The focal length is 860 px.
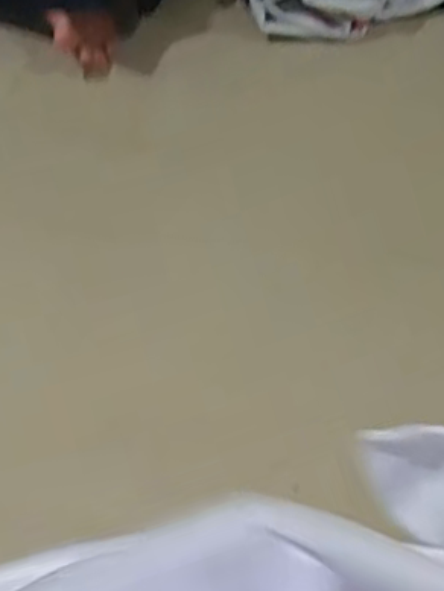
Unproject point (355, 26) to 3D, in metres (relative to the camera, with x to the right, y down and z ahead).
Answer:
(0.152, -0.305, 0.979)

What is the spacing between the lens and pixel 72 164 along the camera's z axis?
0.964m

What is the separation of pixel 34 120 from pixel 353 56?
36.9 cm

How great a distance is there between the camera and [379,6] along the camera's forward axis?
964mm

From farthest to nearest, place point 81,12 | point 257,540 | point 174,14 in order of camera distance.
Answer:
point 174,14 → point 81,12 → point 257,540

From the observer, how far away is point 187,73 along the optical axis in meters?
0.977

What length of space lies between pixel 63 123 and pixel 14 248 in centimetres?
14.4

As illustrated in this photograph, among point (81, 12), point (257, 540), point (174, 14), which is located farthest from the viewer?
point (174, 14)

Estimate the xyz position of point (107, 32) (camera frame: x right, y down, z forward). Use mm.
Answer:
(-120, -279, 938)

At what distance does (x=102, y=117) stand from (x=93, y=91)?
0.029 m

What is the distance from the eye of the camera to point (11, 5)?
37.85 inches

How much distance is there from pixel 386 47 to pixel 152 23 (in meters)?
0.271

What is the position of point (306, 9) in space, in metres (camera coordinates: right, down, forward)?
(0.093, -0.312, 0.948)

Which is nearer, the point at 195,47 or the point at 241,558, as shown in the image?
the point at 241,558

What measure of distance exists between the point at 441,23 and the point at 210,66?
0.906 ft

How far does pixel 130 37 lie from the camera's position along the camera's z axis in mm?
951

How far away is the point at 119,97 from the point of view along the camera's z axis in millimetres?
957

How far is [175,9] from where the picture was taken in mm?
990

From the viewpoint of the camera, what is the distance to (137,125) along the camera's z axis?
97.2cm

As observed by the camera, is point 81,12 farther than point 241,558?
Yes

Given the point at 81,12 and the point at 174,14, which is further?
the point at 174,14

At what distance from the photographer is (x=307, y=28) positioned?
3.175 feet

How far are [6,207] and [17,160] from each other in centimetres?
5.3
